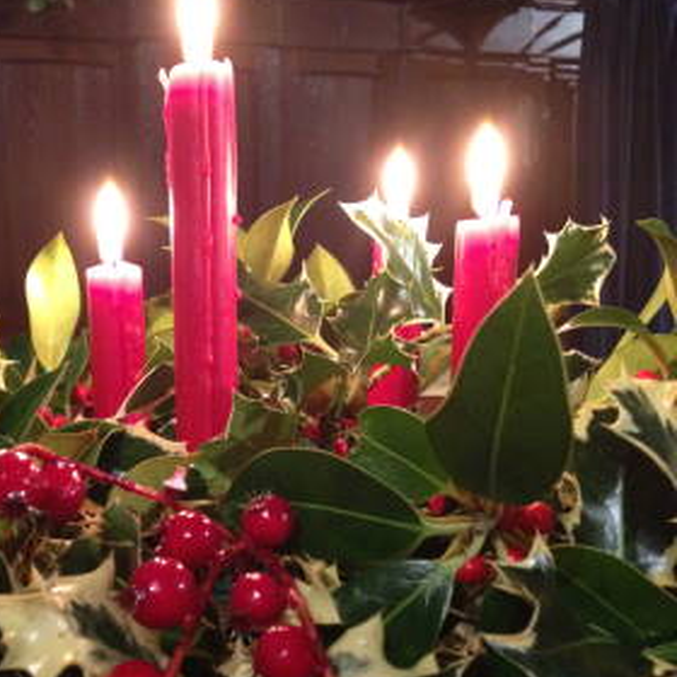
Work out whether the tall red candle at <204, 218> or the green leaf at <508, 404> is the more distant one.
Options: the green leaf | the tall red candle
the tall red candle
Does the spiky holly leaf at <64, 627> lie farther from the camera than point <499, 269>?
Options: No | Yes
No
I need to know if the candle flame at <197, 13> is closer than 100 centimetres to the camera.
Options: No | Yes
Yes
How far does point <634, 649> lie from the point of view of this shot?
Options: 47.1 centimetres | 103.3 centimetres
47.1 centimetres
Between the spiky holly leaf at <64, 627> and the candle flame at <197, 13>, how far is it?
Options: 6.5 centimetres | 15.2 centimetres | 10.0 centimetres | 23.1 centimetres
23.1 centimetres
